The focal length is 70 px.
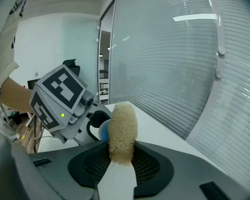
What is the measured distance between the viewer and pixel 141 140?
0.897 feet

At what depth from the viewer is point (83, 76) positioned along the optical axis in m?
1.48

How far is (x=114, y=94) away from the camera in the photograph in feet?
3.13

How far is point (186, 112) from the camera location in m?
0.30

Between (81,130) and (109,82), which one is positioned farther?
(109,82)

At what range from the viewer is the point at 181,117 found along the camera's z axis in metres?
0.33

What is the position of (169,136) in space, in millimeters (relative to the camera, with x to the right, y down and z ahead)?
(211, 172, 294)

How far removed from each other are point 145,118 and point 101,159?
1.228 feet

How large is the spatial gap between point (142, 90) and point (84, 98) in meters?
0.48

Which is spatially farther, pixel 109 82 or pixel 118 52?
pixel 109 82

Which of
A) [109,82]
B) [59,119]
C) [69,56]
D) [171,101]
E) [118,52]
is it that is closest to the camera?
[59,119]

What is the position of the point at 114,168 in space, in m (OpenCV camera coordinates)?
(-0.030, 0.206, 0.169)

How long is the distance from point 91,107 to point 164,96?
1.317 feet

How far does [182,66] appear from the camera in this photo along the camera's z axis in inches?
11.25

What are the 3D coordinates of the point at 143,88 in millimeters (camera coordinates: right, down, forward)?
(139, -83, 533)

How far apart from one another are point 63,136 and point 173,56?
1.635 ft

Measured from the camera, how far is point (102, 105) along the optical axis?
17.9cm

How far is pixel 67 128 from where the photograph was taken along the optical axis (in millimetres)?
88

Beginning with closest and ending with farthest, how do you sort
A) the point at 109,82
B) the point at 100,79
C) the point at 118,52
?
the point at 118,52, the point at 109,82, the point at 100,79

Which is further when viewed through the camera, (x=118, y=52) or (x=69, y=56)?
(x=69, y=56)

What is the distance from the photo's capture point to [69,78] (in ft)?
0.31

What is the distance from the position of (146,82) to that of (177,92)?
0.22m

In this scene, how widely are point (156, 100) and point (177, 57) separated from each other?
272mm
